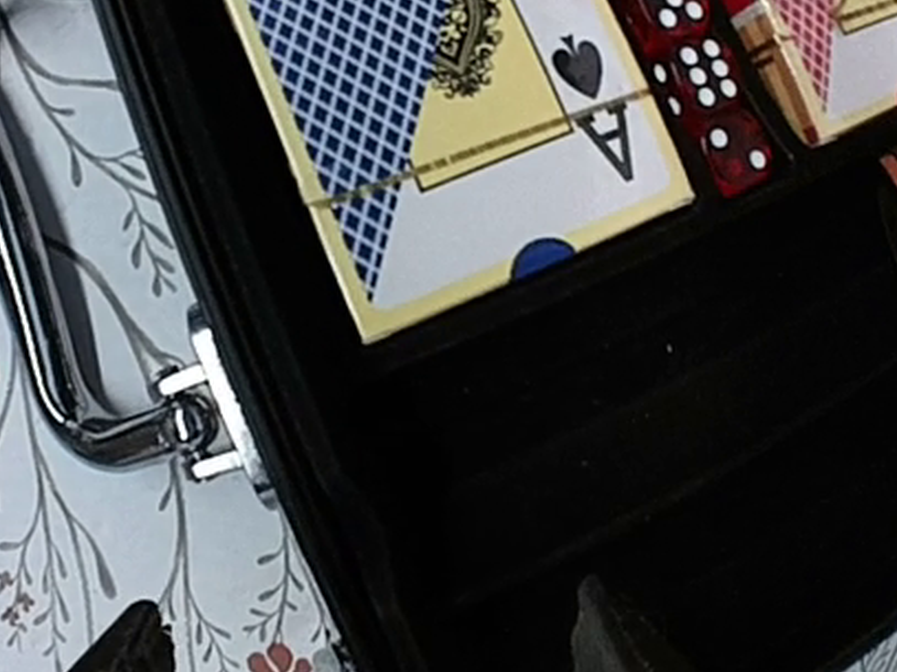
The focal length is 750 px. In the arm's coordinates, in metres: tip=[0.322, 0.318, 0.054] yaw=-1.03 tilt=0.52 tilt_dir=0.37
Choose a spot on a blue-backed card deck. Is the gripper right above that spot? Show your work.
Blue-backed card deck: pixel (452, 80)
Where the gripper would land: (367, 605)
Gap right in the picture ≈ 0.018 m
Gap up in the picture ≈ 0.082 m
Picture right, in the arm's axes = (cos(yaw), sin(yaw)) = (cos(-1.03), sin(-1.03)) = (0.515, -0.857)
Picture up, in the arm's axes = (-sin(yaw), cos(yaw)) = (0.857, 0.515)
Move = gap right · picture right + gap up · picture up = 0.018 · (0.515, -0.857) + 0.082 · (0.857, 0.515) = (0.080, 0.027) m
Target = tip + move = (0.322, 0.318) + (0.080, 0.027) = (0.402, 0.345) m
Length of the move = √(0.080² + 0.027²) = 0.084 m
Lined up (within 0.02 m)? 0.084 ≥ 0.02, so no
